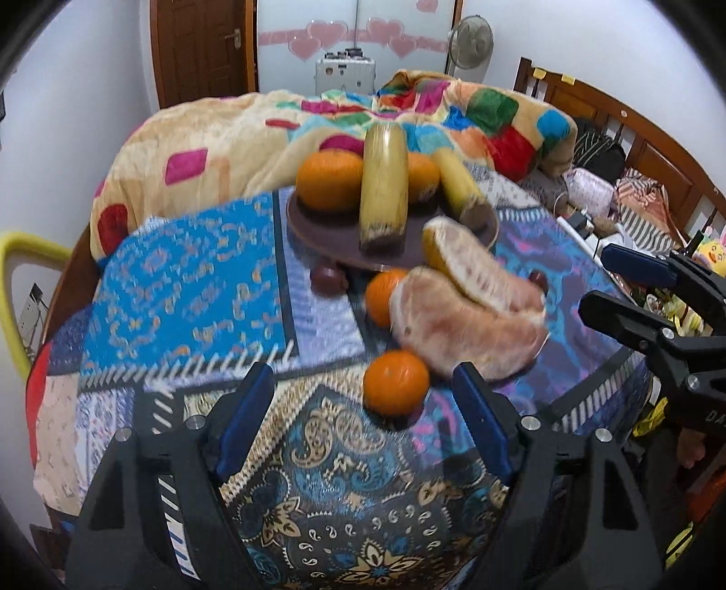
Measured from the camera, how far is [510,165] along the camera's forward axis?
54.4 cm

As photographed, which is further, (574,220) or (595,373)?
(574,220)

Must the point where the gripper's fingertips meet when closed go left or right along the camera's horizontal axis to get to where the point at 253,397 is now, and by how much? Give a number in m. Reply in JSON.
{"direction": "left", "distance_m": 0.038}

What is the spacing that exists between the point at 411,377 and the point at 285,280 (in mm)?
121

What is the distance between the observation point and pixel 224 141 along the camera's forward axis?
443 millimetres

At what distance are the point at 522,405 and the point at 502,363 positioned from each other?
0.032 metres

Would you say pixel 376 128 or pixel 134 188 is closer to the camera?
pixel 376 128

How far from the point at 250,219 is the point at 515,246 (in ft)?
0.858

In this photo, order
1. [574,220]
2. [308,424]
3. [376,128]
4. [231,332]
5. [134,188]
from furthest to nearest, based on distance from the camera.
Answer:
[574,220] → [134,188] → [376,128] → [231,332] → [308,424]

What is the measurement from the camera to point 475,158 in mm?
527

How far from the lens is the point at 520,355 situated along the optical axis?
0.141 meters

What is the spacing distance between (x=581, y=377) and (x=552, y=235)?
179 millimetres

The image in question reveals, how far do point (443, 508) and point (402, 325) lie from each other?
9.7 cm

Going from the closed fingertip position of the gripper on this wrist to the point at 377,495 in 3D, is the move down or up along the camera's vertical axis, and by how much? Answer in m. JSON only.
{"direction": "down", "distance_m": 0.061}

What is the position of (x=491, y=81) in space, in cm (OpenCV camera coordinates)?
(86.4, -143.3, 133.3)

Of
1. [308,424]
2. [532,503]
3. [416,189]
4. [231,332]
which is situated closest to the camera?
[532,503]

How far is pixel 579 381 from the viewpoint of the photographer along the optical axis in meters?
0.144

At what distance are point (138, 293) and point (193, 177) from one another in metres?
0.317

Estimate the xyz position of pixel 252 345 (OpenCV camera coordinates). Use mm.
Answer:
(-70, 33, 163)

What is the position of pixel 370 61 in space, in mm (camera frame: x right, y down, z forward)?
(35, -1374, 1233)

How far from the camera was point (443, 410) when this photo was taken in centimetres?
13.8

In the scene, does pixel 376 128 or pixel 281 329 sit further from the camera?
pixel 376 128

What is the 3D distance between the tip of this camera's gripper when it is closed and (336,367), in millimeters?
31

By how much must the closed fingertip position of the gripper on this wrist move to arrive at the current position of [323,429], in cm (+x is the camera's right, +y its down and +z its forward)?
(-2.1, 3.5, 0.0)

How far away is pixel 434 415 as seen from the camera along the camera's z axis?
136 millimetres

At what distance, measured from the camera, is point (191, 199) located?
1.312 feet

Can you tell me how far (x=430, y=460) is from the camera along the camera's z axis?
11.9 cm
